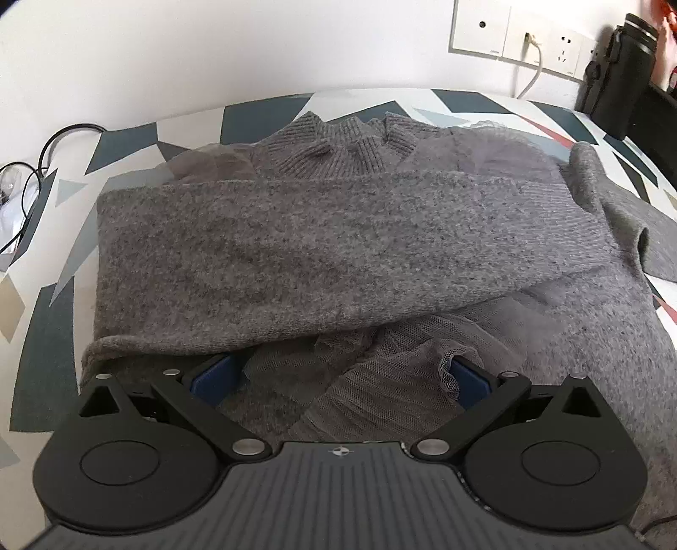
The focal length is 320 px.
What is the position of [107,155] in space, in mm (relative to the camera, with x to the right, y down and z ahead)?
(-282, -149, 283)

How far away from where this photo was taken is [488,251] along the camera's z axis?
6.65 inches

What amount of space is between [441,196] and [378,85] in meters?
0.253

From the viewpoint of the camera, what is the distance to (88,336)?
0.532 feet

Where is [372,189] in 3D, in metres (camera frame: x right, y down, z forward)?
(0.021, -0.056, 0.192)

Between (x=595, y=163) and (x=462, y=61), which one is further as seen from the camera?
(x=462, y=61)

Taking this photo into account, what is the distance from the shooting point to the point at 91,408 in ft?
0.212

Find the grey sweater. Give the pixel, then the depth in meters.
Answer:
(338, 245), 0.168 meters

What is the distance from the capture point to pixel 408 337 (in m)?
0.146

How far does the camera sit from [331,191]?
192 millimetres

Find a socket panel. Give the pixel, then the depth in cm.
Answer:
(513,38), 28.8 cm

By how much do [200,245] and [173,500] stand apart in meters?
0.148

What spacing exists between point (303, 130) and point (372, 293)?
0.526 feet

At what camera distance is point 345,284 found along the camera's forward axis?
0.504ft

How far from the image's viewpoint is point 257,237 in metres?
0.169

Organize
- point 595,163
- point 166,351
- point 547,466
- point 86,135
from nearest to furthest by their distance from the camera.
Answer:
point 547,466
point 166,351
point 595,163
point 86,135

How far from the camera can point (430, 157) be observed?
218 mm

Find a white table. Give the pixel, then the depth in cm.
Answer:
[271, 108], 31.4 cm

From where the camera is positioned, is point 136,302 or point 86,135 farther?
point 86,135

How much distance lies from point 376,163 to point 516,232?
107mm

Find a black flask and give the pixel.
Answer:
(622, 71)
